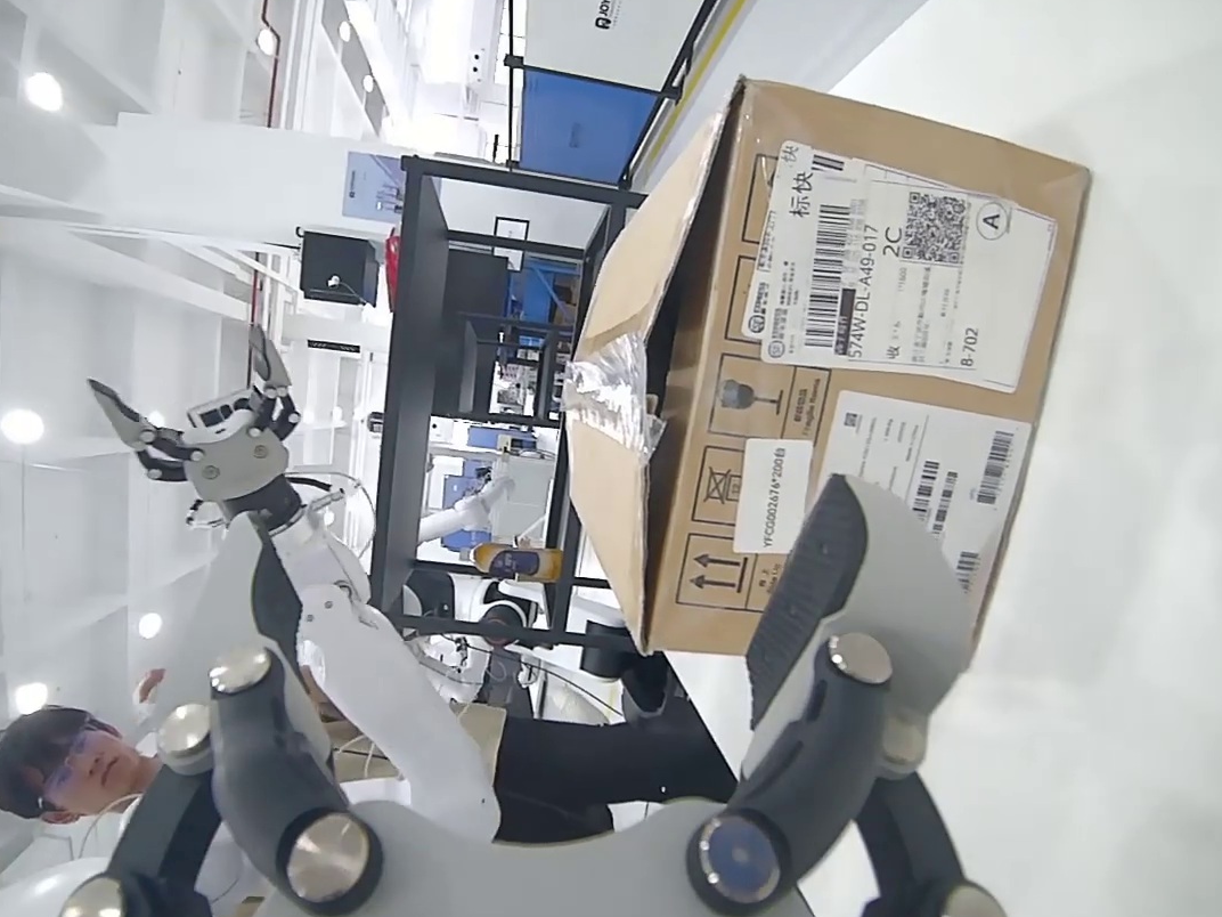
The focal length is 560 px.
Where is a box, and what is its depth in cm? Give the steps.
Pixel: (837, 284)
Opposite edges: (737, 653), (876, 108)
Apparent span = sqrt((876 - 737)^2 + (653 - 108)^2) = 562 px
Real span: about 23.8 cm
Distance = focal length * real span / apparent span = 560 * 23.8 / 562 = 23.7 cm
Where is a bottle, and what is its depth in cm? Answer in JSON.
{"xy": [503, 560], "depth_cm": 106.5}
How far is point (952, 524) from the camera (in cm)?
24.7
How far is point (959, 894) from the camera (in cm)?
6.5
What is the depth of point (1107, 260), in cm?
21.0
